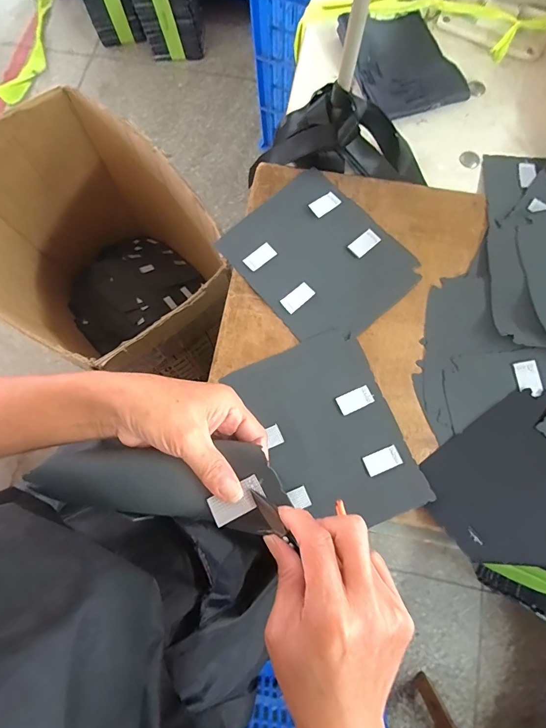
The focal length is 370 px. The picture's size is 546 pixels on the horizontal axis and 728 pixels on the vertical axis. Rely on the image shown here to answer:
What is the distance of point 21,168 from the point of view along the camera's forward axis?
80.5 cm

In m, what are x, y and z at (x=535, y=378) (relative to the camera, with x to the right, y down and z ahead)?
(0.264, 0.015, 0.371)

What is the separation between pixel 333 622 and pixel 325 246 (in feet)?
1.205

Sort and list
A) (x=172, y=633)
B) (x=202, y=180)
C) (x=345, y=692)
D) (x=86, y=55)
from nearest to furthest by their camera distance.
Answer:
(x=345, y=692), (x=172, y=633), (x=202, y=180), (x=86, y=55)

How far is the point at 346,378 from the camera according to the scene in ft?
1.297

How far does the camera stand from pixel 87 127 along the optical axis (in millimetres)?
783

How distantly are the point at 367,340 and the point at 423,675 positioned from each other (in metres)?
1.054

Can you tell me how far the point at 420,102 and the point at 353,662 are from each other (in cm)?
59.5

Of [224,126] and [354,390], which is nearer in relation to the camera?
[354,390]

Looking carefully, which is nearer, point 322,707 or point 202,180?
point 322,707

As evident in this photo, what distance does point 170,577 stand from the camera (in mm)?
322

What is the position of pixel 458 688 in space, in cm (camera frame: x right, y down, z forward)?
(50.4, 87.7, 99.9)

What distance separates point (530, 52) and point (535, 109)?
0.088m

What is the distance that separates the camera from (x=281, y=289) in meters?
0.421

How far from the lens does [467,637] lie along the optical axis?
1.027 metres

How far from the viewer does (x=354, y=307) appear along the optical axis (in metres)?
0.416

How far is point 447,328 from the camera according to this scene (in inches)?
15.98

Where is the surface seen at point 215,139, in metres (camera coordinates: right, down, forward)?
(-0.227, -0.889, 1.465)

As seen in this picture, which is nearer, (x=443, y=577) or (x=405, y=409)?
(x=405, y=409)

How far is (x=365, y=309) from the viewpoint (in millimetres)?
417

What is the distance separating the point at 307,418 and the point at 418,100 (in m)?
0.440

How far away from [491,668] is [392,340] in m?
1.169

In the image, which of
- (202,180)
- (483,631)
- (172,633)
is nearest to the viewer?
(172,633)
